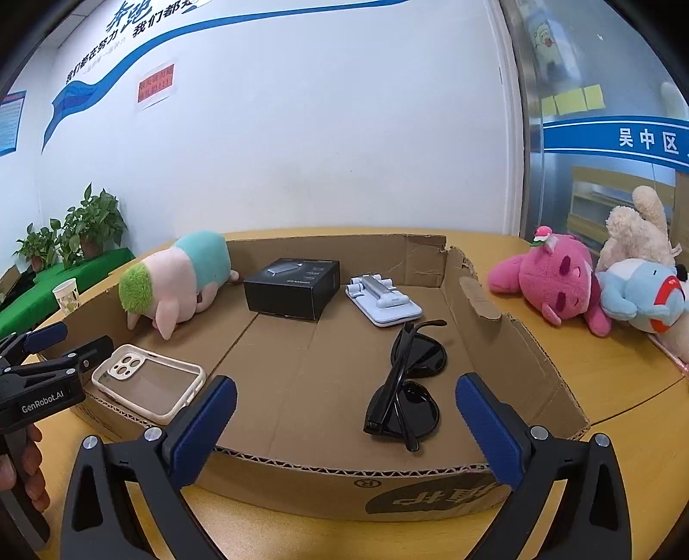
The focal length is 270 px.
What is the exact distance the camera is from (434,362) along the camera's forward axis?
23.3cm

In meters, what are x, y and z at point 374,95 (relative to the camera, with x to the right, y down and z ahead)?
(0.096, -0.660, 0.670)

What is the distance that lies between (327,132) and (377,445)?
0.873 meters

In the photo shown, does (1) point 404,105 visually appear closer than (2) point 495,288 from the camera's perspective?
No

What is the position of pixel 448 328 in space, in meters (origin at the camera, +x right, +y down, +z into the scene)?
(0.123, 0.035, 0.297)

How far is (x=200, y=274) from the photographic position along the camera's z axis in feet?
1.025

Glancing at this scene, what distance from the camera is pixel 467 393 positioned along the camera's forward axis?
0.095 metres

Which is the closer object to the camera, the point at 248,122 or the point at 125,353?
the point at 125,353

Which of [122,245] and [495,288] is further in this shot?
[122,245]

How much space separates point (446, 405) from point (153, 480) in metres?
0.207

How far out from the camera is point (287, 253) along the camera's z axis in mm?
414

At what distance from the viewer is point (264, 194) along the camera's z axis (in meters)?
0.855

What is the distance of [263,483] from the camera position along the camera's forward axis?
9.2 cm

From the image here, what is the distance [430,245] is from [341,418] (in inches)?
11.42

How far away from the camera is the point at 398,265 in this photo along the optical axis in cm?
40.1

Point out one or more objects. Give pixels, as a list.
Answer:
- folded black sunglasses (407,388)

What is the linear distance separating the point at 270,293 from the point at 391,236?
19.8 cm

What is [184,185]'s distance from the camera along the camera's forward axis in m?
0.850
